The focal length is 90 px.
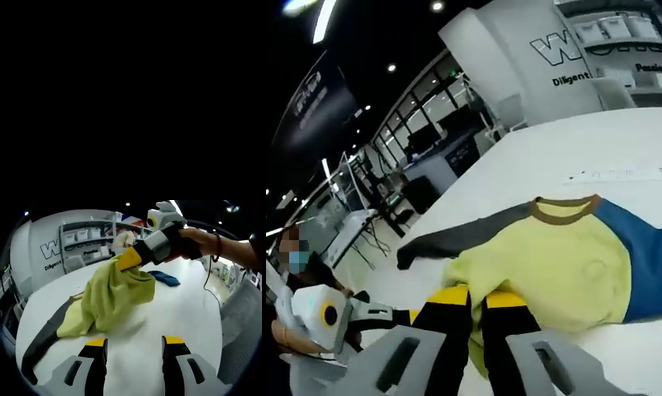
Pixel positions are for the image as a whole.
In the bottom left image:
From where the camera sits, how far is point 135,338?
15.8 centimetres

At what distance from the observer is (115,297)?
14.2cm

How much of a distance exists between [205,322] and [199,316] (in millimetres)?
26

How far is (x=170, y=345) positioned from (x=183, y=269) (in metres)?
0.695

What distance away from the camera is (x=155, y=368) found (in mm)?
105

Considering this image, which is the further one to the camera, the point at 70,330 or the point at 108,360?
the point at 70,330

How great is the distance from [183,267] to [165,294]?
1.774ft

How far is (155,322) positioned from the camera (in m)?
0.190

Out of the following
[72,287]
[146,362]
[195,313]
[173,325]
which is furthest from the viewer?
[72,287]

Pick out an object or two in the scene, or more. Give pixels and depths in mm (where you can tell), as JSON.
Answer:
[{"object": "garment", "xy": [112, 298], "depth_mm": 145}, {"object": "dark bead bracelet", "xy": [219, 241]}, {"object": "white table", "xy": [184, 318], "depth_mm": 190}]

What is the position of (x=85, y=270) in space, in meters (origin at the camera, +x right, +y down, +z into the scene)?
(-0.454, -0.260, 0.706)

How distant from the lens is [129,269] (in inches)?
5.44

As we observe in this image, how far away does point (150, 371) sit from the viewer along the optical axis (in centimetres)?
10.2

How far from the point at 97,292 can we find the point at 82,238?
2.182 meters

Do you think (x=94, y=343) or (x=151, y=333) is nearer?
(x=94, y=343)

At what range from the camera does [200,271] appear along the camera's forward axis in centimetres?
58.6

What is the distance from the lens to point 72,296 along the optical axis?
0.293 m

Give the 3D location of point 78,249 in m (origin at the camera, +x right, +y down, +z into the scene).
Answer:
(-1.589, -1.430, 1.894)
